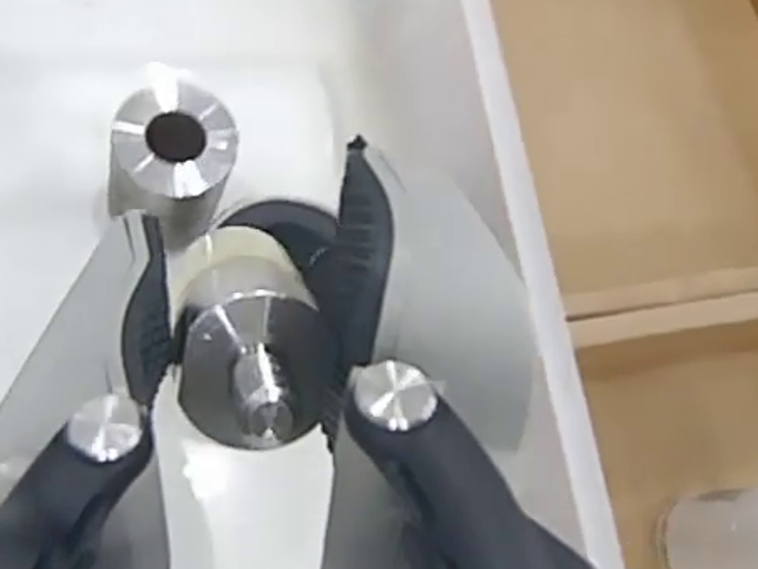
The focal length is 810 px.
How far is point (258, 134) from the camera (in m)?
0.30
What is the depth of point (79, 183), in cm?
28.0
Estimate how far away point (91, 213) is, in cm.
27.7
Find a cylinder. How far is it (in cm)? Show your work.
Location: (176, 141)
Opposite edges: (109, 138), (226, 180)
Span in pixels = √((226 − 109)² + (180 − 138)²) = 124 px
True span ≈ 3.6 cm
Distance = focal length × true span ÷ span in pixels = 810 × 3.6 ÷ 124 = 23.5 cm
